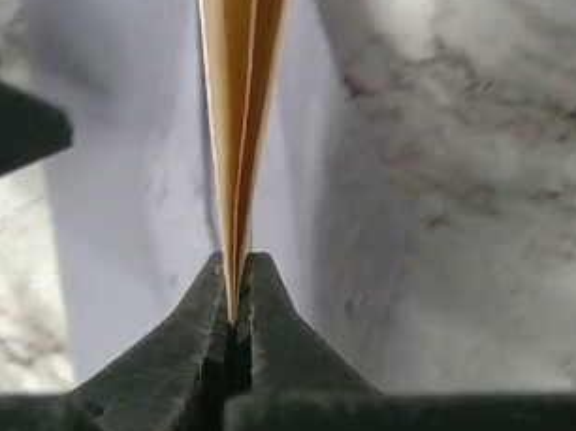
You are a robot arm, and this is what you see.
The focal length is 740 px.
### what is distance of pixel 249,364 to the camera
91 mm

### Checking: how far is pixel 384,381 from my camera right now?
207 mm

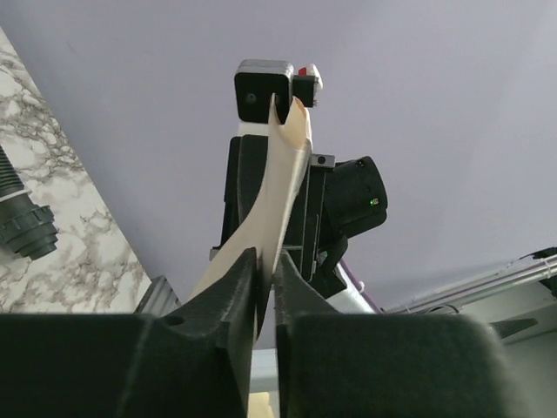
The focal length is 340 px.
### what is distance of pixel 160,261 to the camera
781 mm

### Checking: how far is pixel 509,49 from my camera right now?
633 mm

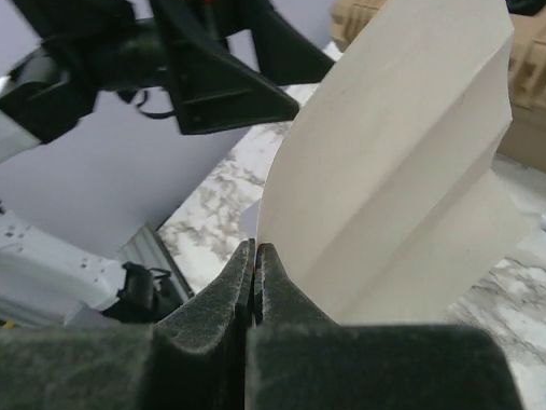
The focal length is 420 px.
### what is distance of pixel 151,285 to the camera
678 mm

### Checking: how far is pixel 529,370 from my camera right now?
424 mm

